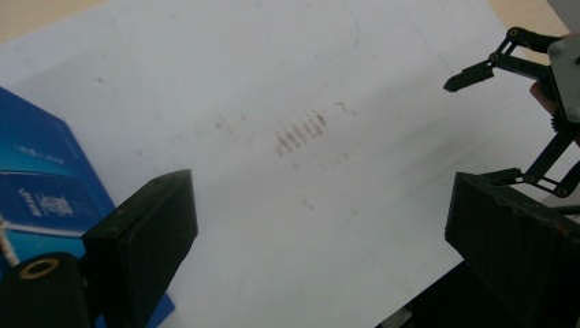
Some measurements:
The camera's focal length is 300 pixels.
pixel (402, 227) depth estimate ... 36.1 centimetres
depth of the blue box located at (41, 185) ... 22.1 centimetres
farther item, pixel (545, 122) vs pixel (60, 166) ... pixel (545, 122)
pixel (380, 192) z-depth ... 36.5 centimetres
